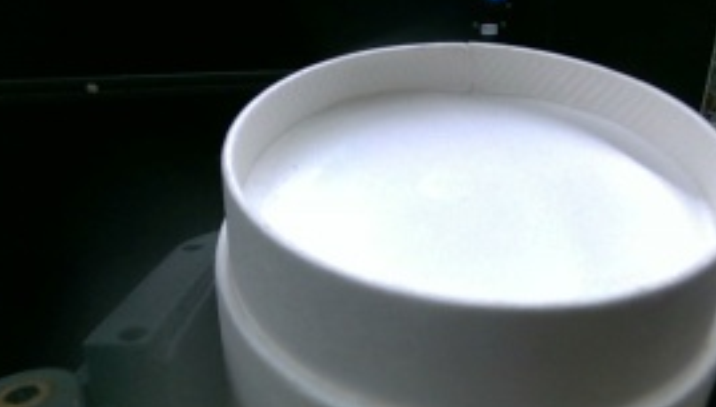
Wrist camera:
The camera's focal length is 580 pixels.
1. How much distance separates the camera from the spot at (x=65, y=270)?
About 1112 mm.
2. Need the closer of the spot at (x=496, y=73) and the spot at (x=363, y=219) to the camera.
The spot at (x=363, y=219).
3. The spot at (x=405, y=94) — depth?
About 95 mm.
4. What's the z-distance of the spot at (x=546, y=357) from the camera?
About 53 mm.
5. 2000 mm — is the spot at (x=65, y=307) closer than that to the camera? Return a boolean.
True
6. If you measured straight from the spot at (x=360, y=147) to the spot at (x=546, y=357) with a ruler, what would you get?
About 42 mm.
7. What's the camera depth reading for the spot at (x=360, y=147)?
About 84 mm.
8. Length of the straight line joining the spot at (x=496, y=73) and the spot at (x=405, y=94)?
About 16 mm.
